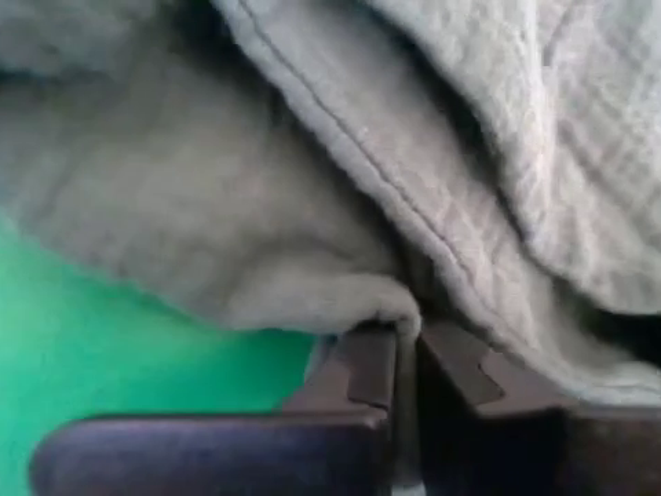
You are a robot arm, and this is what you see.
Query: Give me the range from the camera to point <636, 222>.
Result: Approx. 121mm.
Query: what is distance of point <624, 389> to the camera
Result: Approx. 102mm.
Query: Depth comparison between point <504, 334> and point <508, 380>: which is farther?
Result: Point <504, 334>.
